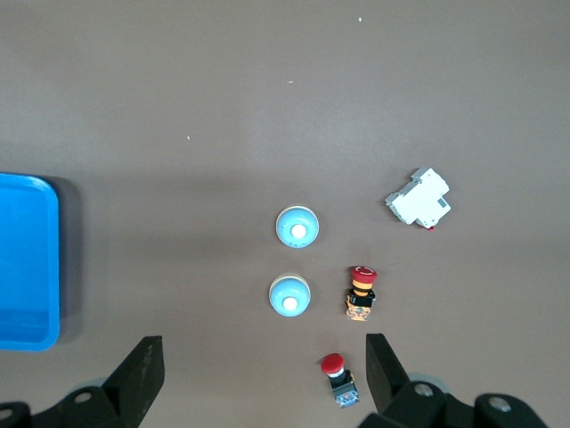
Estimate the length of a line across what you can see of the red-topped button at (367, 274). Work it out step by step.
True span ≈ 3.6 cm
Edges: (352, 274), (377, 274)
Apparent span = 377 - 352 = 25 px
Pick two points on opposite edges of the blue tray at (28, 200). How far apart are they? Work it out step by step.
True span ≈ 25.8 cm
Edges: (29, 176), (29, 349)
Apparent span = 349 - 176 = 173 px
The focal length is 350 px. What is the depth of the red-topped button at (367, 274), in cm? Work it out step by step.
Distance = focal length × true span / apparent span = 350 × 3.6 / 25 = 50.4 cm
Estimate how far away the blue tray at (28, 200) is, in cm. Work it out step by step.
Distance = focal length × true span / apparent span = 350 × 25.8 / 173 = 52.2 cm
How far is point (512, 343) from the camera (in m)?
0.564
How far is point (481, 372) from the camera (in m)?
0.571
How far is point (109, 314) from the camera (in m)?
0.541
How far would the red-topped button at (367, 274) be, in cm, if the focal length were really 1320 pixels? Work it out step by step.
Distance = focal length × true span / apparent span = 1320 × 3.6 / 25 = 190.1 cm
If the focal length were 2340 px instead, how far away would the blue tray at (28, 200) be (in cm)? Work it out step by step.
Distance = focal length × true span / apparent span = 2340 × 25.8 / 173 = 349.0 cm
